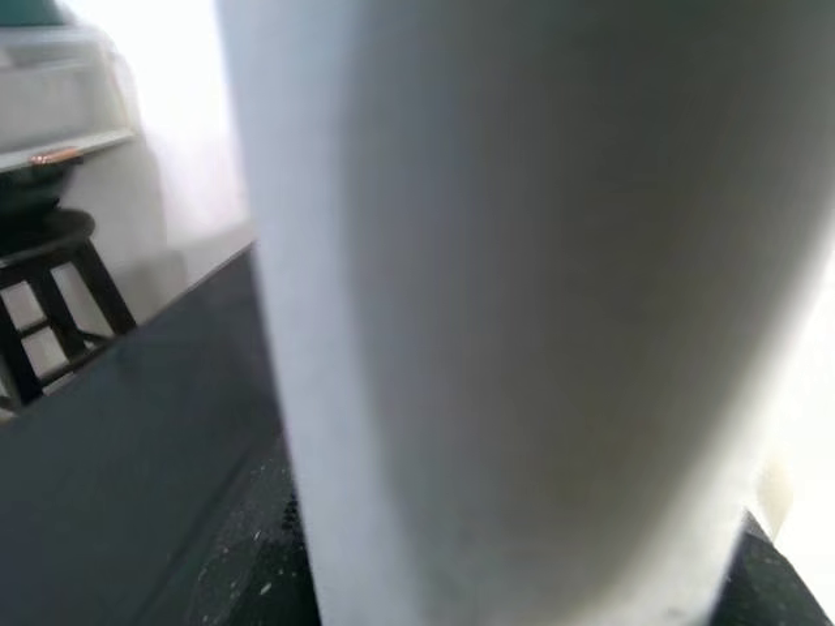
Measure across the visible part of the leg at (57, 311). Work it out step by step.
Actual size ≈ 15.5 cm
Endpoints: (38, 274), (79, 355)
Size in the image = √((79 - 38)² + (355 - 274)²) = 91 px
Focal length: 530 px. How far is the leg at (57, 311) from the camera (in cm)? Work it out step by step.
Distance from the camera = focal length × actual size / size in the image = 530 × 15.5 / 91 = 90.3 cm
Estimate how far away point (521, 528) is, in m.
0.059
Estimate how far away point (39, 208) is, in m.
0.801
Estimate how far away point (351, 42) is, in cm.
8.9
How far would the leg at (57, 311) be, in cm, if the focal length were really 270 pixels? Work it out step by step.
Distance from the camera = focal length × actual size / size in the image = 270 × 15.5 / 91 = 46.0 cm
